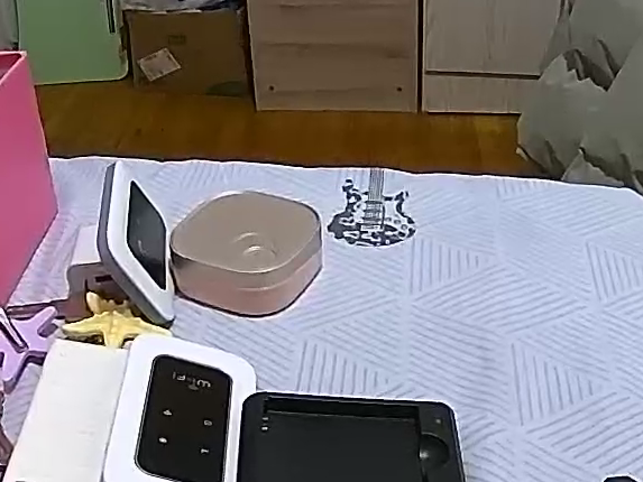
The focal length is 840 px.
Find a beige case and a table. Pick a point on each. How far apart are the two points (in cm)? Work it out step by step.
Beige case: at (247, 252), depth ≈ 42.8 cm
Table: at (511, 331), depth ≈ 41.4 cm
Gap across the image ≈ 13.8 cm
Depth gap = 42.8 − 41.4 = 1.4 cm
Straight-line distance = √(gap across the image² + depth gap²) = √(13.8² + 1.4²) = 13.9 cm
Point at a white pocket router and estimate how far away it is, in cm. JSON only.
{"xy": [180, 437], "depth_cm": 33.3}
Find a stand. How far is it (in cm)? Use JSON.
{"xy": [140, 241], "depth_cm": 42.2}
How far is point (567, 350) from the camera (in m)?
0.40
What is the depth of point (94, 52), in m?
2.45
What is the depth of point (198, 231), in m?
0.44
